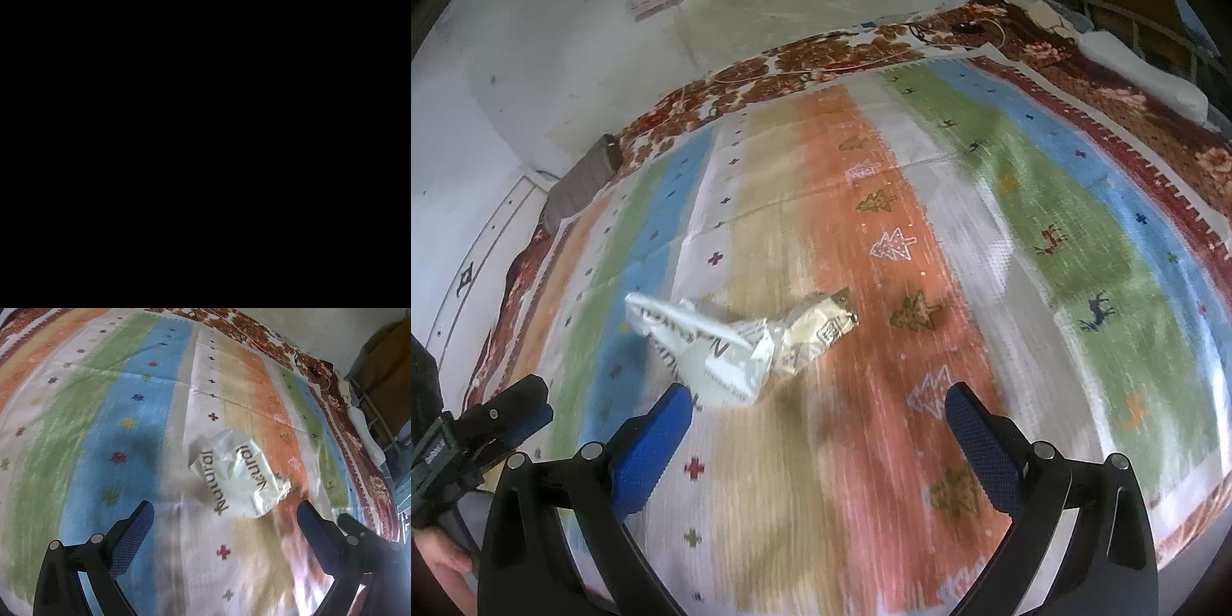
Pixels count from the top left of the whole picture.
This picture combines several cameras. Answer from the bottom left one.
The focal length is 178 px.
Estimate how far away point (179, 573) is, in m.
0.163
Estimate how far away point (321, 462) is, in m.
0.444
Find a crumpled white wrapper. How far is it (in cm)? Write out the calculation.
Pixel: (239, 477)
Opposite edges: (213, 496), (262, 452)
Apparent size = sqrt((262 - 213)^2 + (496 - 452)^2) = 66 px
Physical size: about 8.4 cm
Distance = focal length * physical size / apparent size = 178 * 8.4 / 66 = 22.7 cm
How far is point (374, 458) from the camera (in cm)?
69.1
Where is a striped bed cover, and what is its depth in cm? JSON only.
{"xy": [107, 424], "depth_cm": 21.7}
